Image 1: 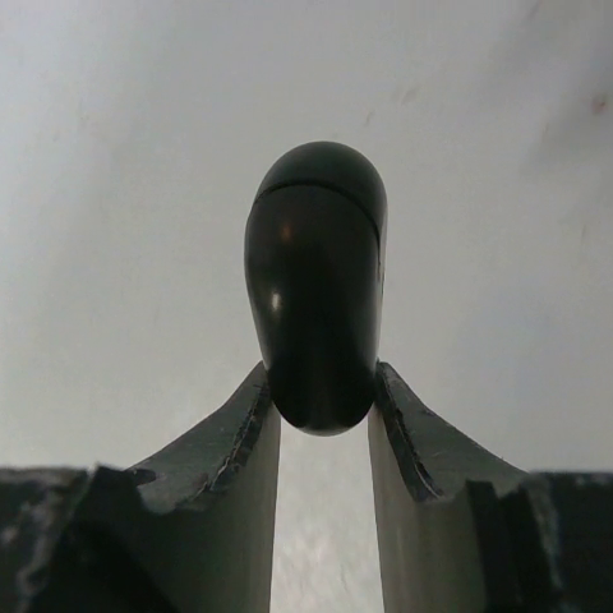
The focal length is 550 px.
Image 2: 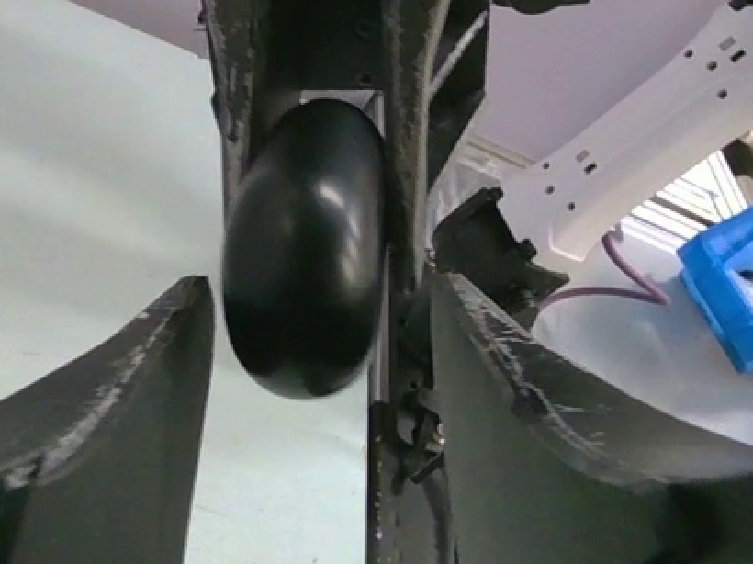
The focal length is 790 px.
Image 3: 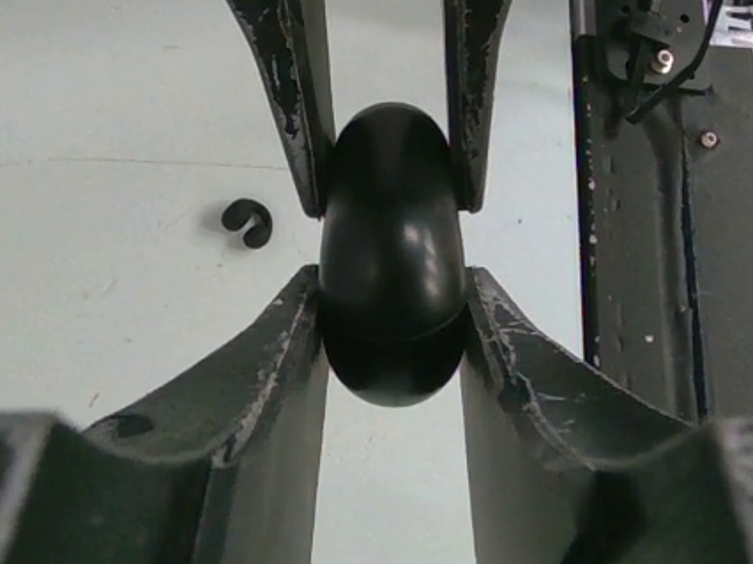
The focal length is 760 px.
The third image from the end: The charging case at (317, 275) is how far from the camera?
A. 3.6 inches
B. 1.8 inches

A. 3.6 inches

